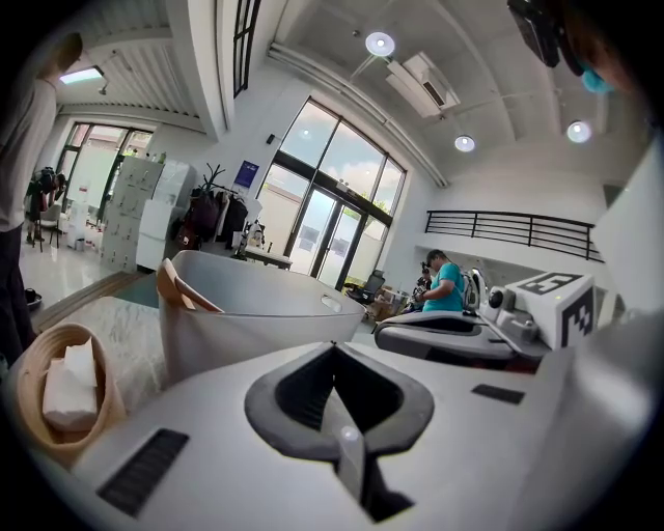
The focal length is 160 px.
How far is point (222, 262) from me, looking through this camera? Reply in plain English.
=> The z-distance from the camera to point (222, 262) is 1.1 feet.
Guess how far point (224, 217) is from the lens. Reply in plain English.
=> Seen from the camera, point (224, 217) lies at a depth of 6.9 feet.
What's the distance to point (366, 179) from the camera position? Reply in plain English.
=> Along the camera's viewing axis, point (366, 179) is 12.6 feet out.
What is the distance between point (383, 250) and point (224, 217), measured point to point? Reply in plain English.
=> Going straight from point (383, 250) to point (224, 217) covers 13.0 feet.
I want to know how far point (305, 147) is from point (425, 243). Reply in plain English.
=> Taking depth into account, point (305, 147) and point (425, 243) are 14.4 feet apart.
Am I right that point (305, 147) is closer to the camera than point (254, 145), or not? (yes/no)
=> no
